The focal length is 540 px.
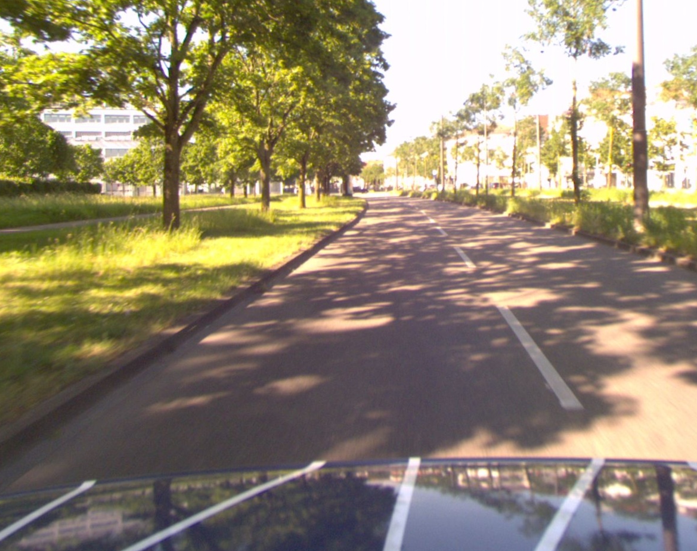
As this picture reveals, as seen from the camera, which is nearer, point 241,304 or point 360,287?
point 241,304

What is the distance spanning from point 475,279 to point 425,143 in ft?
189

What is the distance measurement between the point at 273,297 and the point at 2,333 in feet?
10.8

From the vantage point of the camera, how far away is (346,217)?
76.3 feet

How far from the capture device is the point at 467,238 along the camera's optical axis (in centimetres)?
1507

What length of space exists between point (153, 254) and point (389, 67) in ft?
80.9

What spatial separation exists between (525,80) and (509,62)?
1167mm

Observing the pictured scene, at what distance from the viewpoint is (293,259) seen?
1145 centimetres

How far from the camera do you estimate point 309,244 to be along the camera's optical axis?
13.6 m

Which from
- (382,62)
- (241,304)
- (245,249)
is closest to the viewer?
(241,304)

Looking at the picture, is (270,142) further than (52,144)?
No

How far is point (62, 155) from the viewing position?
64421 mm

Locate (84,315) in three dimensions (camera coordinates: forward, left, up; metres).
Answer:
(7.08, 3.05, -0.41)

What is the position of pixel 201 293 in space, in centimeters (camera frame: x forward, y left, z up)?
(800, 196, -20)

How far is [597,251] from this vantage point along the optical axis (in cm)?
1124

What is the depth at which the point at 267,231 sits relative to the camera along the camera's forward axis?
57.4ft

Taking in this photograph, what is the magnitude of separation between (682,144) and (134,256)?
61.6 m

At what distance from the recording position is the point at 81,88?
9.75 m

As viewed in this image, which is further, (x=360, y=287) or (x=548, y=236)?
(x=548, y=236)

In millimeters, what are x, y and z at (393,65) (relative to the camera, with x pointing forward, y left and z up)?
(32129, -2925, 12962)

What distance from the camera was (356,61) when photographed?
2221 cm

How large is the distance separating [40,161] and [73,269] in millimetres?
49411

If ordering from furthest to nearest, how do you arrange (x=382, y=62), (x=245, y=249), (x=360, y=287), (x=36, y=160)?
1. (x=36, y=160)
2. (x=382, y=62)
3. (x=245, y=249)
4. (x=360, y=287)
